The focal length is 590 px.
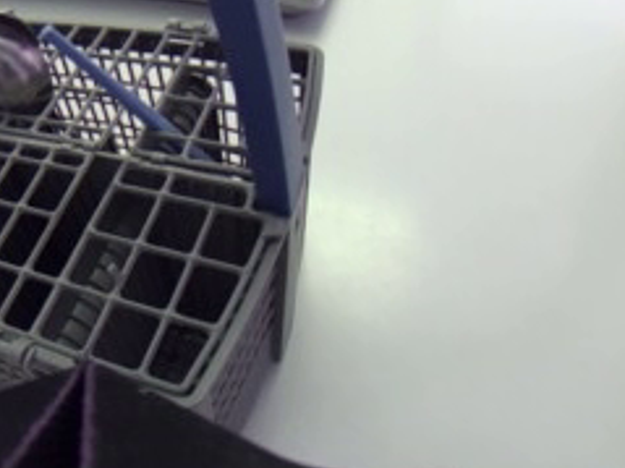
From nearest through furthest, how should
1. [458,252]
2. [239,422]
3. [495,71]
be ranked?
1. [239,422]
2. [458,252]
3. [495,71]

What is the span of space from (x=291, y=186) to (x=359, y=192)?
17.3cm

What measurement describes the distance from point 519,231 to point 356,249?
9.9 cm

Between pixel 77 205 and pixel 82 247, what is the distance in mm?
22

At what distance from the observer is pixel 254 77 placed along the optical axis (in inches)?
5.91

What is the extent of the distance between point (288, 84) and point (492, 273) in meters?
0.199

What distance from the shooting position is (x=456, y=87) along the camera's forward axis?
398mm

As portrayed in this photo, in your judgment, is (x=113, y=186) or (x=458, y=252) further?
(x=458, y=252)

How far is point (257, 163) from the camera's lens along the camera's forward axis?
16.7 centimetres

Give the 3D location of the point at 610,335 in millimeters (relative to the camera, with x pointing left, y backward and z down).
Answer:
(-171, -298, 54)

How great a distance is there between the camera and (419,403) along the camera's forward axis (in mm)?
273

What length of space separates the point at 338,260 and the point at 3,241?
18.7cm

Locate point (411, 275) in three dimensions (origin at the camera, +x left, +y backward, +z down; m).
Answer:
(-0.054, -0.312, 0.022)

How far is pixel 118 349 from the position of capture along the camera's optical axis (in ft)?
0.516

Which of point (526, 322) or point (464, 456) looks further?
point (526, 322)

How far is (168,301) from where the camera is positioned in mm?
172

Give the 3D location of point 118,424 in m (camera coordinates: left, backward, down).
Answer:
(0.024, -0.071, 0.025)

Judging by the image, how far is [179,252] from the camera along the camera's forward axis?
0.175m

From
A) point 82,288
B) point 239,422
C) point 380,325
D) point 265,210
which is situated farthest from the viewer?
point 380,325

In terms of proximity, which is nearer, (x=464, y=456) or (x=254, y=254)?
(x=254, y=254)

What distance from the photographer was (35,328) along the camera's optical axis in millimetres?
147

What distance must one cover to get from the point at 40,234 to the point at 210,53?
9.7cm

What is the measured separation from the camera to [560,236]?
0.333 meters
